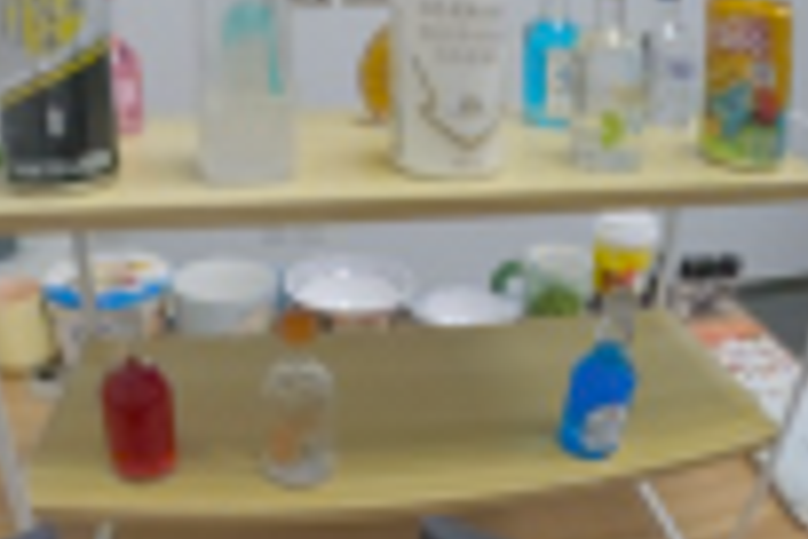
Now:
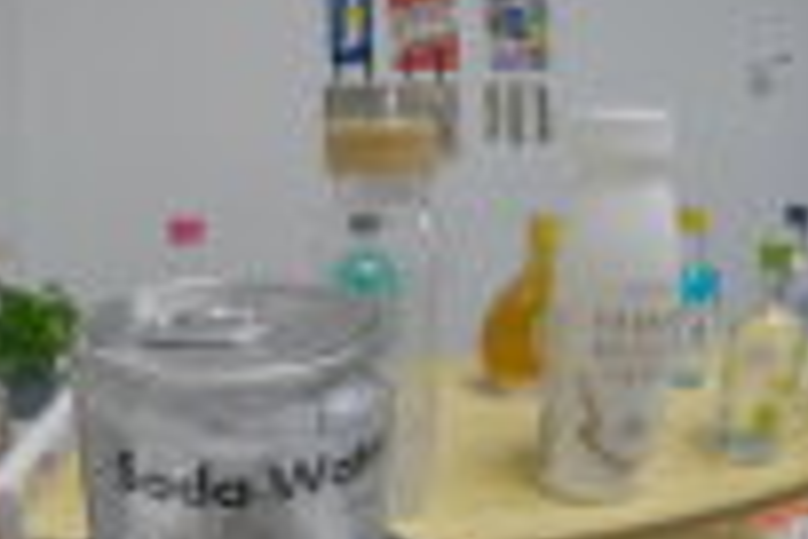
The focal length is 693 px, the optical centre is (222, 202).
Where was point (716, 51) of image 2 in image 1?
out of view
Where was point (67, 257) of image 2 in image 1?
hidden
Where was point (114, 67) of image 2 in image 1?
out of view
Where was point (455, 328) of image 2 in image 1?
hidden
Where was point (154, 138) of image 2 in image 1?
out of view
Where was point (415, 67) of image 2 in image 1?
out of view
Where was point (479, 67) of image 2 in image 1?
out of view
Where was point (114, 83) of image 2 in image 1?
out of view
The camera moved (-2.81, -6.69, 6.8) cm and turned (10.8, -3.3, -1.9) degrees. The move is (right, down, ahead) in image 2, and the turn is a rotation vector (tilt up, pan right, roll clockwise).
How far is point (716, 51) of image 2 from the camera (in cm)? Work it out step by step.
Match in image 1: out of view, so can't triangulate
Depth ≈ 182.9 cm
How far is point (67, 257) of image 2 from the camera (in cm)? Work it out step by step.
Match in image 1: hidden, so can't triangulate
Depth ≈ 217.0 cm
